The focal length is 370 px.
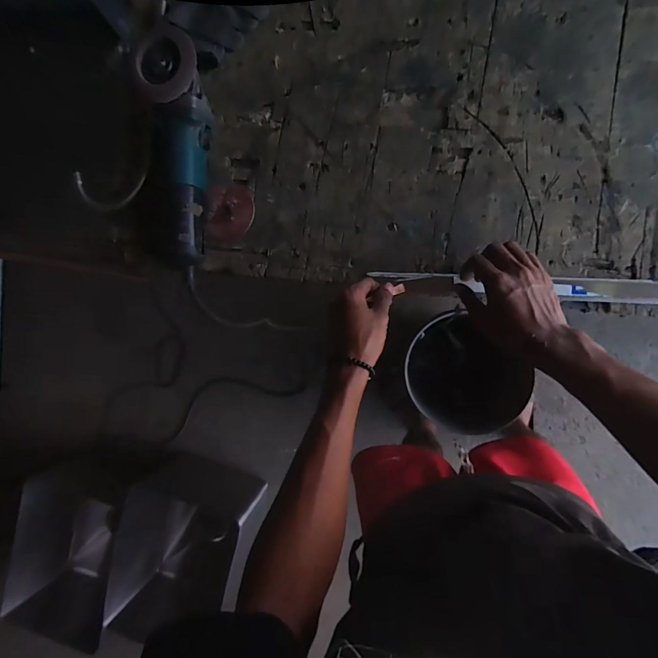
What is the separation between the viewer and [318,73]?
528 mm

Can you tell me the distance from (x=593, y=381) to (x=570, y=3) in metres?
0.49

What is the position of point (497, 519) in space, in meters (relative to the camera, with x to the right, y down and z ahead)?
(0.203, 0.230, 0.441)

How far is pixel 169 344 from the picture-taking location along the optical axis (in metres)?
1.45

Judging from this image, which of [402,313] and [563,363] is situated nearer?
[563,363]

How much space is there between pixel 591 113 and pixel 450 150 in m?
0.18

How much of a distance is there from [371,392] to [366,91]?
3.032ft

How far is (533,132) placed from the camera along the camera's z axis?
477 mm

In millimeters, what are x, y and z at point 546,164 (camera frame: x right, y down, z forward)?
(282, -212, 474)

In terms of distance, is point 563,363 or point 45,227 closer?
point 563,363

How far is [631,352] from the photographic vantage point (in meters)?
1.17

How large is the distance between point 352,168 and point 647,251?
392mm

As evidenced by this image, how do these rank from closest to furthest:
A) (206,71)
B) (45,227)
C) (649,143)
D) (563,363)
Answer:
(563,363)
(649,143)
(206,71)
(45,227)

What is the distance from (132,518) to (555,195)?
146.5 centimetres

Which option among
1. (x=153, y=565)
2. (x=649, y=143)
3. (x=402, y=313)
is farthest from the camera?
(x=153, y=565)

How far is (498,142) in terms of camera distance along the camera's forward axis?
1.587 feet

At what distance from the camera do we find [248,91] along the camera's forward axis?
0.54m

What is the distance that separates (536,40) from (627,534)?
1235 millimetres

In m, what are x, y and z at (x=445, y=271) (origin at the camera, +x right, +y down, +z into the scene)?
(0.158, -0.078, 0.496)

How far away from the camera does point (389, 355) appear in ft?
3.93

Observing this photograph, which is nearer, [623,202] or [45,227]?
[623,202]

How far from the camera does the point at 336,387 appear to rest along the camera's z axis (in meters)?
0.41

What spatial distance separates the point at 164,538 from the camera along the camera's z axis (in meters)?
1.45
